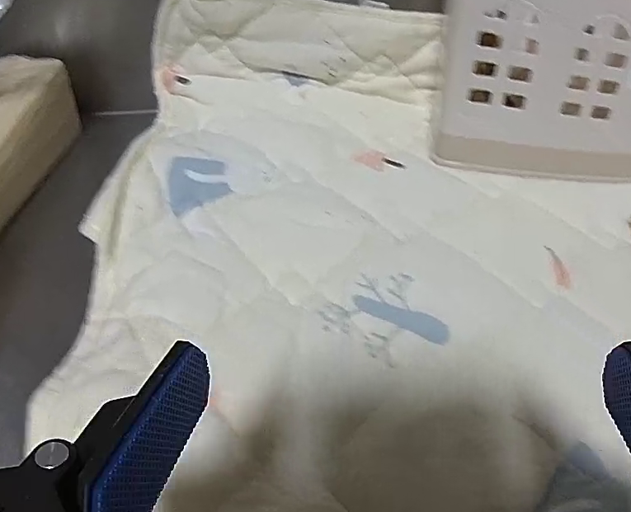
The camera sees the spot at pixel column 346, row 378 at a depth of 0.207 m.
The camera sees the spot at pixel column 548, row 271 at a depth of 0.251 m.
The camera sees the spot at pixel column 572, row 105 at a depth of 0.283 m.
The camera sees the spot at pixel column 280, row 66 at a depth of 0.366 m.
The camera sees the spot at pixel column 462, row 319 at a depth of 0.230 m.
